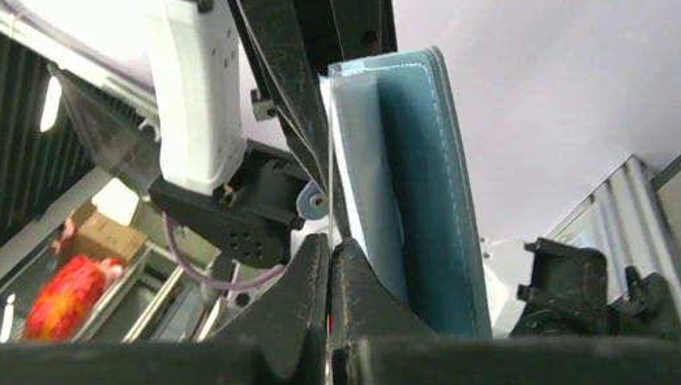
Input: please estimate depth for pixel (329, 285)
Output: 107 mm.
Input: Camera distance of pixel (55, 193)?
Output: 4446 mm.
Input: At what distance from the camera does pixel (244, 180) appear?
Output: 484 mm.
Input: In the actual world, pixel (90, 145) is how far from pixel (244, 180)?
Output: 513 mm.
